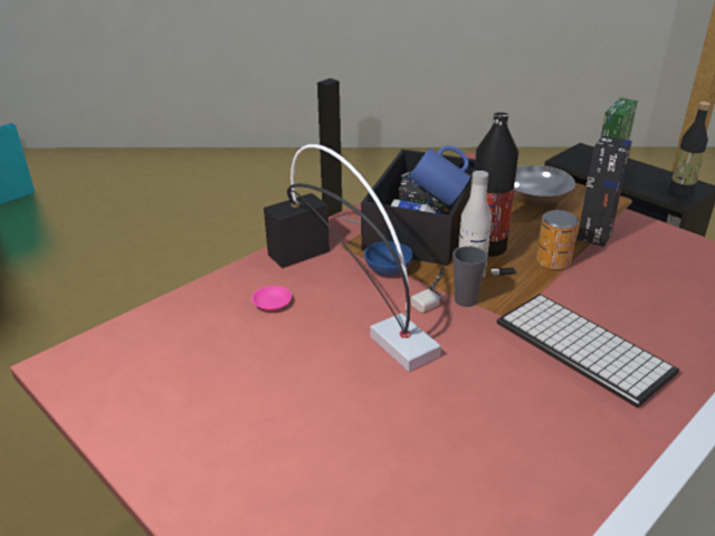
The distance separating the box at 603,190 and the bottle at 476,216 is roughly 1.1ft.
The direct distance between the bowl at 542,184 and the point at 575,463 works out to 3.0ft.
The camera's distance to the bottle at 476,216 comes out to 4.6ft.
The point at 600,341 appears at a camera distance of 4.2ft.
The depth of the bowl at 542,184 is 6.0ft.
The box at 603,190 appears at a camera distance of 5.0ft.
The point at 575,463 appears at a camera distance of 3.5ft.
